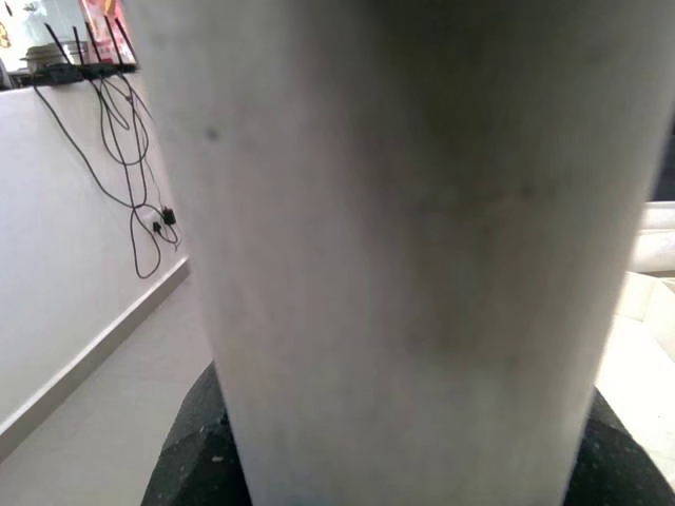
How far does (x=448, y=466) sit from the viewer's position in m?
0.063

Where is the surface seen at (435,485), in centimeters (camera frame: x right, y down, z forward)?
(1.4, 3.5, 6.4)

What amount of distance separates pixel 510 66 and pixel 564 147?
0.012m

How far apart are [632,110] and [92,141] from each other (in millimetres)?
1375

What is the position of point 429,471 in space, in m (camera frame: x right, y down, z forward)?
(0.013, 0.033, 0.063)

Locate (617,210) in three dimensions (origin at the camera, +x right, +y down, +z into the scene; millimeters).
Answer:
(36, -5, 55)

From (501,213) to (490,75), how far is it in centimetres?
1.7

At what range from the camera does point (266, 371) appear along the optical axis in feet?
0.205

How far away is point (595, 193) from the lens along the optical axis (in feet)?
0.178

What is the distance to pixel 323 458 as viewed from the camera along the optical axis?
0.064 meters

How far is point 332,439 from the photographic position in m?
0.063

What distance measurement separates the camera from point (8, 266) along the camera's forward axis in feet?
3.182

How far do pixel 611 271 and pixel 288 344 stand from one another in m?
0.045

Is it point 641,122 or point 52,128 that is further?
point 52,128

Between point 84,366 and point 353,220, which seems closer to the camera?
point 353,220

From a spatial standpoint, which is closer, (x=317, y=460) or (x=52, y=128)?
(x=317, y=460)

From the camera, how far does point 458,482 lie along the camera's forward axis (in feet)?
0.210

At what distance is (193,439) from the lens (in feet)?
0.222

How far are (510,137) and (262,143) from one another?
31 millimetres

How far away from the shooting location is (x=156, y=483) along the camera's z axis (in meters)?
0.063

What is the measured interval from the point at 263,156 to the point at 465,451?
50 millimetres
